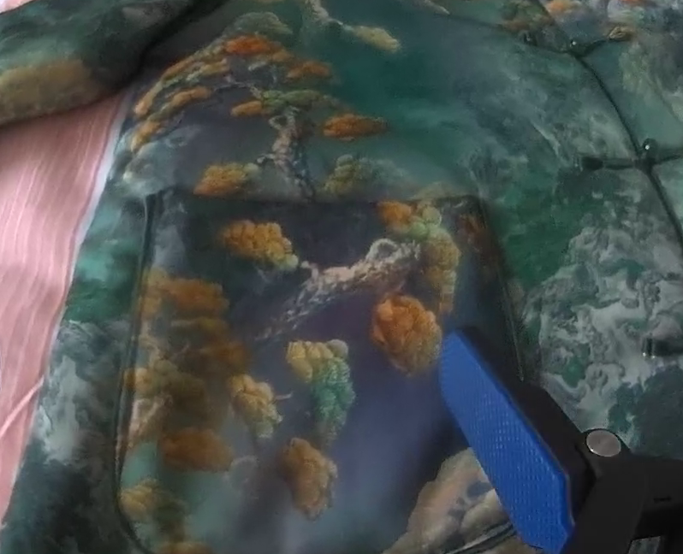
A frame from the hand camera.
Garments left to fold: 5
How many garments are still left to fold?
There are 5 garments left to fold.
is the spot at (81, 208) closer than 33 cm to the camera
Yes
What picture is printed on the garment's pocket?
tree branches with orange and green foliage
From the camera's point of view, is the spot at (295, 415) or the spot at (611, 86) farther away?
spot at (611, 86)
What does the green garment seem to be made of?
It seems to be made of a smooth, slightly shiny printed fabric.
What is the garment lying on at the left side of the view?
a pink striped cloth
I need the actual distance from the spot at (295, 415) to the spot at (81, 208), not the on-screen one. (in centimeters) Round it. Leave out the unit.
16
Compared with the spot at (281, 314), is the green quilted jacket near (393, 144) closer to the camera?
No
